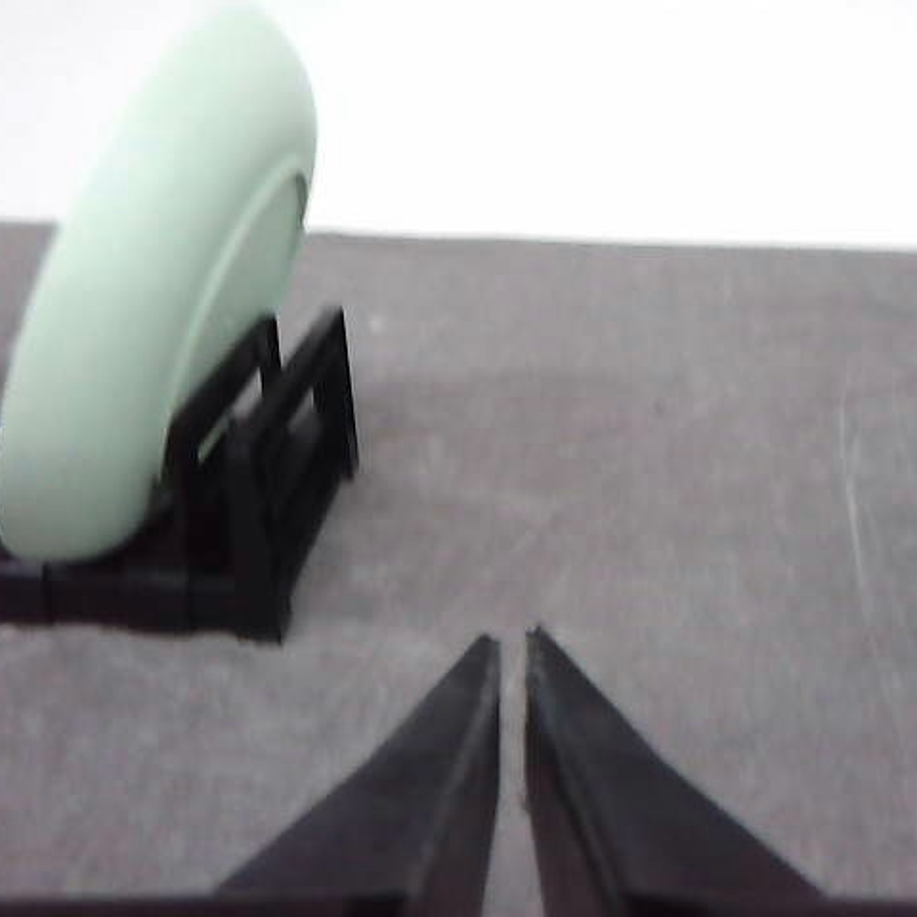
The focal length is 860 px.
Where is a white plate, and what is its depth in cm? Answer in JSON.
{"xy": [170, 256], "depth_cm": 22.4}
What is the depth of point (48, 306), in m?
0.210
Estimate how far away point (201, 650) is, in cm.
29.5
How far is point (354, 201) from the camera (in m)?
0.681
